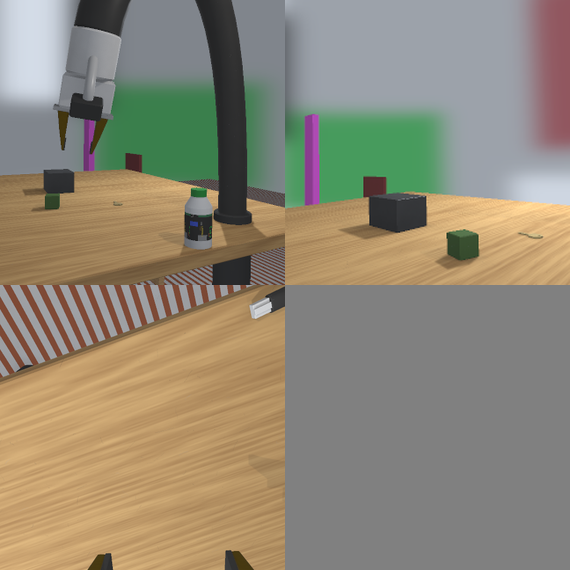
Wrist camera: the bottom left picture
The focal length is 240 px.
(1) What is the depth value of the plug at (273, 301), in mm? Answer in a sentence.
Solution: Its depth is about 200 millimetres.
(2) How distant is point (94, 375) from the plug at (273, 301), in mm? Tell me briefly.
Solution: approx 168 millimetres
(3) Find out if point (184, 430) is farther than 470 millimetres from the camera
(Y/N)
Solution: N.
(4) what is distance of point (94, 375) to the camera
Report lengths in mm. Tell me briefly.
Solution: Approximately 229 millimetres.
